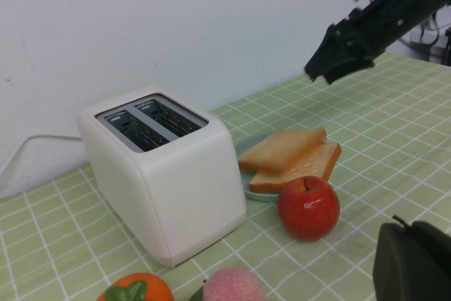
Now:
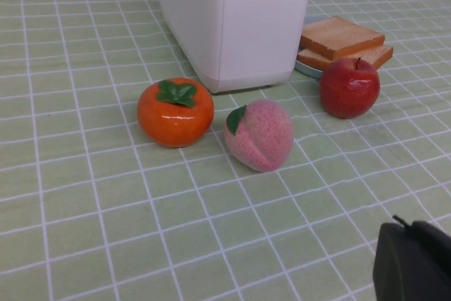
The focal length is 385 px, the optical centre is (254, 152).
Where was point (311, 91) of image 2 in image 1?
[275, 218]
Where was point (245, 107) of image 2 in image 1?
[202, 288]
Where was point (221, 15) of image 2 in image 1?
[148, 200]
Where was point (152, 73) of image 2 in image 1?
[105, 266]
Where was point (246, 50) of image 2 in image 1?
[188, 217]
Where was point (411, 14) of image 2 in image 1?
[347, 94]
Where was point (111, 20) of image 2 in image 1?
[57, 217]
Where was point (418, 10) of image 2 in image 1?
[352, 86]
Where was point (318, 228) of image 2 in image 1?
out of view
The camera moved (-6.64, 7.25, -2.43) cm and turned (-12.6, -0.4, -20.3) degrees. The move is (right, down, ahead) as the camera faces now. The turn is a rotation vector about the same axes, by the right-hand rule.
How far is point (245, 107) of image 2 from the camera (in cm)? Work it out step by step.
In image 1: (202, 288)
Lens distortion: small
Corrected for the turn = (202, 288) rotated by (12.6, 0.4, 20.3) degrees = (179, 176)
Parallax in y = 176 - 107 = 69 px
Pixels from centre = 176 - 152 = 24 px
Depth = (focal length * move down - pixels from centre * move ahead) / parallax = (385 * 7.25 - 24 * (-2.43)) / 69 = (2791.25 - (-58.32)) / 69 = 2849.57 / 69 = 41.3 cm
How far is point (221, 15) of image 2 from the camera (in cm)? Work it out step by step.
In image 1: (148, 200)
Lens distortion: small
Corrected for the turn = (148, 200) rotated by (12.6, 0.4, 20.3) degrees = (155, 77)
Parallax in x = 155 - 221 = -66 px
Pixels from centre = 155 - 254 = -99 px
Depth = (focal length * move right - pixels from centre * move ahead) / parallax = (385 * (-6.64) - (-99) * (-2.43)) / (-66) = (-2556.4 - 240.57) / (-66) = -2796.97 / (-66) = 42.4 cm
